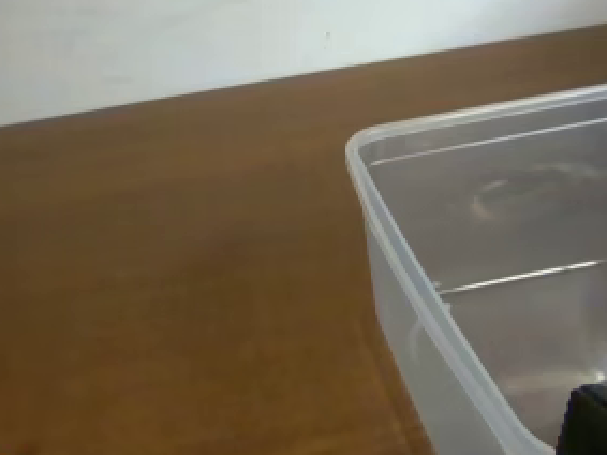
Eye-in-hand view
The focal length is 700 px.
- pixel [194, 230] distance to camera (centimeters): 44.0
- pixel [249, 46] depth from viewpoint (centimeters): 60.9
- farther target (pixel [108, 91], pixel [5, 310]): pixel [108, 91]
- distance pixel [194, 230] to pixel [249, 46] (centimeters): 23.6
